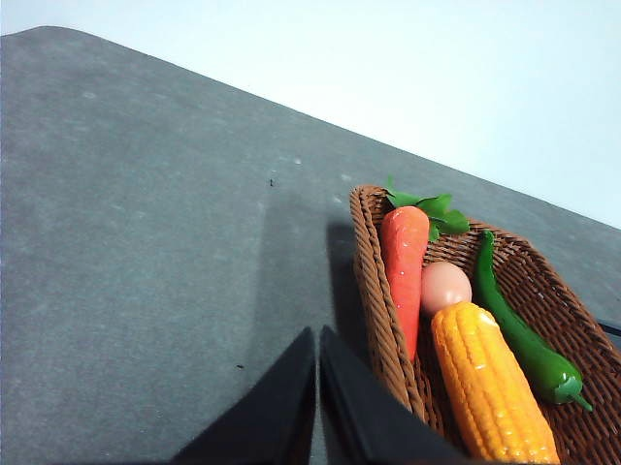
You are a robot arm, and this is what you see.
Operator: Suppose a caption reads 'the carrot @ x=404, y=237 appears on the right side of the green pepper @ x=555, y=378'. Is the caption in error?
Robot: yes
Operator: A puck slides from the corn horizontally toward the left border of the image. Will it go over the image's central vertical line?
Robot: yes
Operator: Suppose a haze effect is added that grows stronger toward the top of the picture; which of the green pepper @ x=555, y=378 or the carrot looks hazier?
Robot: the carrot
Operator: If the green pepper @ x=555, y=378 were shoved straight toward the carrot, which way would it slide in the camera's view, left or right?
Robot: left
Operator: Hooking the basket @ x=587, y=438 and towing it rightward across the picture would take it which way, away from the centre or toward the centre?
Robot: away from the centre
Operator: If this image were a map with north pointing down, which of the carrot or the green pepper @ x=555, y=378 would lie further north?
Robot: the green pepper
